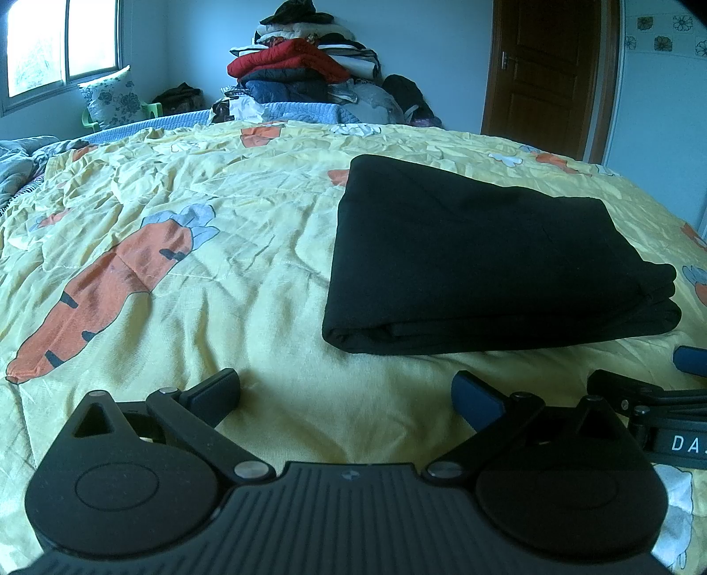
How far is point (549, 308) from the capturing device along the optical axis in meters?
0.149

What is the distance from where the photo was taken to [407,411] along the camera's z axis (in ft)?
0.428

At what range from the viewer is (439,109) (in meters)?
2.071

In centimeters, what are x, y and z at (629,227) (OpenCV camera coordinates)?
(36.1, -8.9, 30.5)

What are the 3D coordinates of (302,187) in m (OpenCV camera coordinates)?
(-0.050, -0.113, 0.326)

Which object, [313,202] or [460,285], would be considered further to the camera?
[313,202]

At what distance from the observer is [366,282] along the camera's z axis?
0.161m

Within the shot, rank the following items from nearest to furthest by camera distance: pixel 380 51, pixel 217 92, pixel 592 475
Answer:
pixel 592 475 < pixel 380 51 < pixel 217 92

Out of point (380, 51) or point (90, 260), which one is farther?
point (380, 51)

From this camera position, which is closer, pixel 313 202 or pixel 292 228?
pixel 292 228

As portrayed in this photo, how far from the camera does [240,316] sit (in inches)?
6.89

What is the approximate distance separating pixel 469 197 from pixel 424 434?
201 millimetres

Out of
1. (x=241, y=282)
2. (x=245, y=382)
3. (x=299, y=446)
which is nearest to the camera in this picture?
(x=299, y=446)

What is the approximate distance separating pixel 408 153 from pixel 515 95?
2163mm

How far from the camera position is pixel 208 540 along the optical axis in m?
0.039

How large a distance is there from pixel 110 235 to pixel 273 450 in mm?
262

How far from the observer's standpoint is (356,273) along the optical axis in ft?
0.546

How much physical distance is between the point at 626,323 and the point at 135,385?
288 millimetres

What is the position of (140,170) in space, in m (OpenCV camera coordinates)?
(-0.309, -0.184, 0.386)

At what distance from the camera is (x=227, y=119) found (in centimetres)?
79.0

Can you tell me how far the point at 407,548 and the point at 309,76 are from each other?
6.260ft

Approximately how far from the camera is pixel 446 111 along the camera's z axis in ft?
6.803

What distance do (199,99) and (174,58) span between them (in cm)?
54.1
